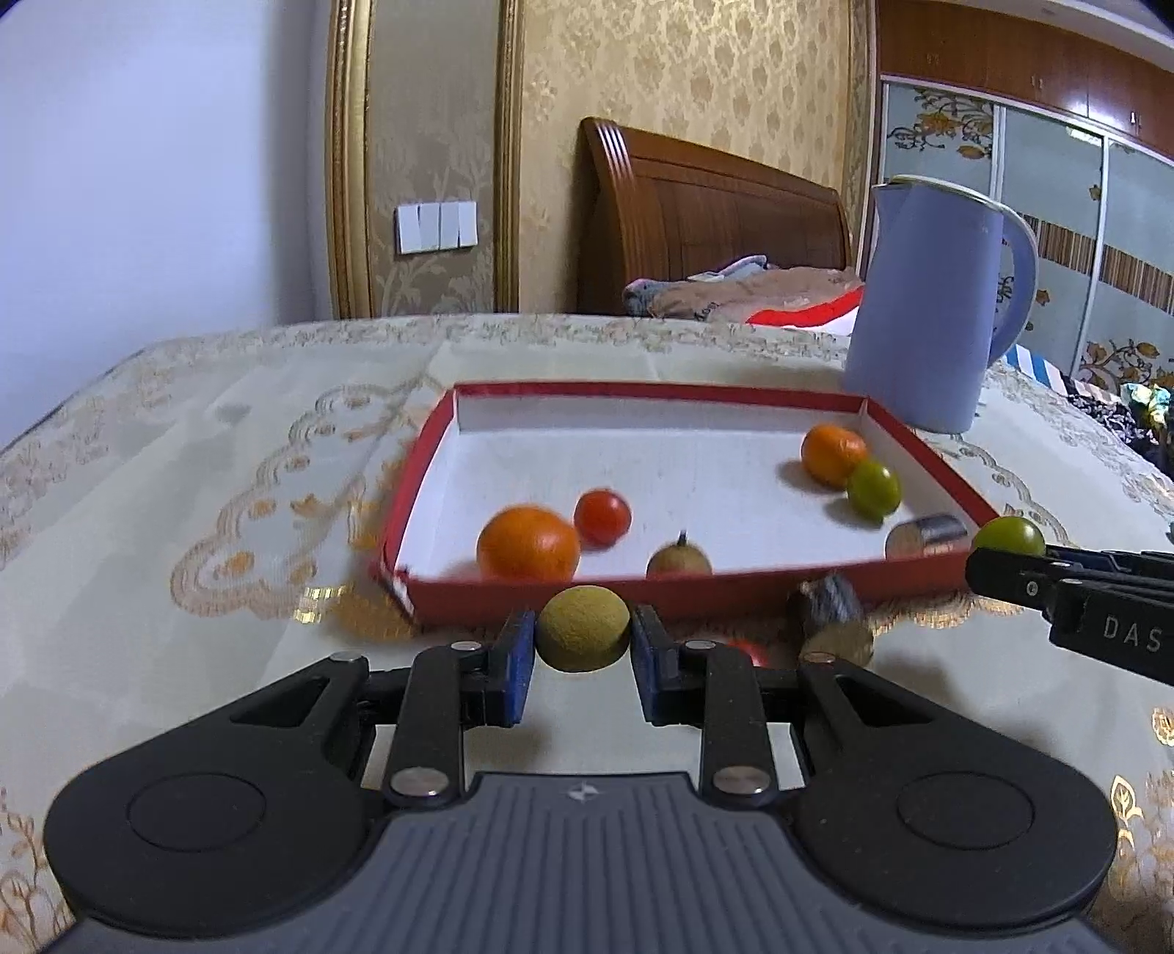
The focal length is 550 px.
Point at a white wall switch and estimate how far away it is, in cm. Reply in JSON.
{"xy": [467, 210], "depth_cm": 94.4}
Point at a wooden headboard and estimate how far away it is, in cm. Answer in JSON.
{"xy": [679, 210], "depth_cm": 132.7}
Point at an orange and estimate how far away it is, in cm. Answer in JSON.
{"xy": [527, 541], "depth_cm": 22.1}
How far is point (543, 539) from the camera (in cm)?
22.3
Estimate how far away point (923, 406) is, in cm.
43.4
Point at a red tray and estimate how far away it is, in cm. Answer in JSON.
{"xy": [698, 459], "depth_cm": 35.3}
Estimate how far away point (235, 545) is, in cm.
25.4
